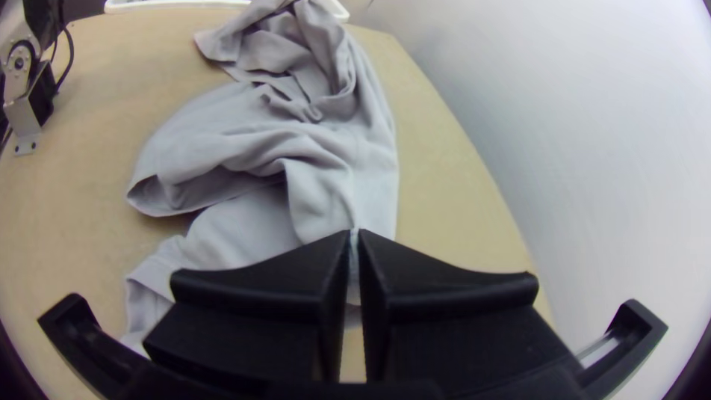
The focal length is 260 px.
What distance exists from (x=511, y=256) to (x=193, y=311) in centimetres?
41.4

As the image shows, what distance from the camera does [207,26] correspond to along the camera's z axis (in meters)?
0.279

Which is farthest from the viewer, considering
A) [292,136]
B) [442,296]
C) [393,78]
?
[393,78]

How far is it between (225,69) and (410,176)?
270 millimetres

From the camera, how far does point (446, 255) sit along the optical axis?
28.1cm

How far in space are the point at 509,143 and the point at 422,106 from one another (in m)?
0.237

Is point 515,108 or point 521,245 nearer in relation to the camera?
point 521,245

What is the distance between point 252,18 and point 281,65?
0.273 feet

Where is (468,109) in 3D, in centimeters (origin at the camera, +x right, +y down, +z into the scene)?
(27.7, -21.3, 55.2)

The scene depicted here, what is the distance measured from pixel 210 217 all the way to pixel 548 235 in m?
0.583

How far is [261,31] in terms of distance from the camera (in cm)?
25.5

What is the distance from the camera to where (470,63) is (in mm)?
516

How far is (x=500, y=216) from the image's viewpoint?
37.4cm

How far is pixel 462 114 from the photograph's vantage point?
1.866ft

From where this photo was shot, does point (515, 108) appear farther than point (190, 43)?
Yes

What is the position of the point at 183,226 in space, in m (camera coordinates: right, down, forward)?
(-0.131, 0.024, 0.164)

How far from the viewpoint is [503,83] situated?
0.461 metres

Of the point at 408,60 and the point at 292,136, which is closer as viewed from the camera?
the point at 292,136

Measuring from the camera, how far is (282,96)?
262 mm

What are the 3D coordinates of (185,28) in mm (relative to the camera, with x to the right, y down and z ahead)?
(-261, -249, 257)

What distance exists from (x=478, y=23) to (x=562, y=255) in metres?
0.574

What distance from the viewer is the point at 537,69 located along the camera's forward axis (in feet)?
1.262

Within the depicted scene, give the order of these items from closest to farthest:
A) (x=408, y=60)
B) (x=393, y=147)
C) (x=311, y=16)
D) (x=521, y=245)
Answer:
(x=393, y=147), (x=311, y=16), (x=521, y=245), (x=408, y=60)
